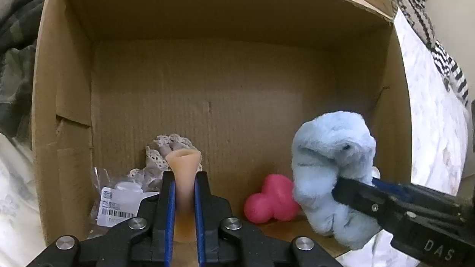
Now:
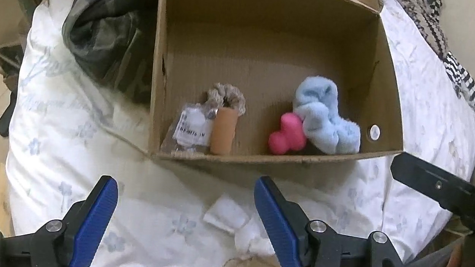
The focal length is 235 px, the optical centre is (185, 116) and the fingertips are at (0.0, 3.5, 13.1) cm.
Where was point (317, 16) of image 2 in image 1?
[309, 23]
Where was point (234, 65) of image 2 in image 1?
[187, 102]
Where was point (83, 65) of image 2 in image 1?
out of view
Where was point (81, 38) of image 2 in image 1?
out of view
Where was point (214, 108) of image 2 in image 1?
[155, 177]
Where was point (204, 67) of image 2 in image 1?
[144, 108]
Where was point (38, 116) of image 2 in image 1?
out of view
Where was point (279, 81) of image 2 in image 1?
[253, 117]
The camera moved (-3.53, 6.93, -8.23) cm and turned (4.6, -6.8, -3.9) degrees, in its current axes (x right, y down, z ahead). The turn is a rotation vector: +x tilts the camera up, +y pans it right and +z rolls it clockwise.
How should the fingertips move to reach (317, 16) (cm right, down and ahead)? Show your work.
Match in image 1: (309, 23)
Lens distortion: too large to triangulate
Depth by eye ≈ 24.9 cm
Right of the camera ≈ 17.0 cm
Down from the camera ≈ -13.0 cm
Offset = (right, down, depth) − fingertips = (17.0, -13.0, 24.9) − (0.0, 3.5, 13.1) = (17.0, -16.5, 11.8) cm
Would the fingertips close on that exact spot? no
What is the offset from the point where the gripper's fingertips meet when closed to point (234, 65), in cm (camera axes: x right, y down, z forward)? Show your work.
Match in image 1: (187, 102)
Lens distortion: small
With the camera's turn undone = (187, 102) rotated by (-4.6, 6.8, 3.9) degrees = (215, 122)
Shift in y = 122 − 65 = 57 px
Pixels from centre = 122 − 116 = 6 px
Depth = (focal length × move down − pixels from centre × move ahead) / shift = (235 × 6.93 − 6 × (-8.23)) / 57 = (1628.55 − (-49.38)) / 57 = 1677.93 / 57 = 29.4 cm
Right of the camera ≈ 6.3 cm
Down from the camera ≈ -6.5 cm
Offset = (right, down, depth) − fingertips = (6.3, -6.5, 29.4) − (0.0, 3.5, 13.1) = (6.3, -10.0, 16.3) cm
Would the fingertips close on that exact spot? no
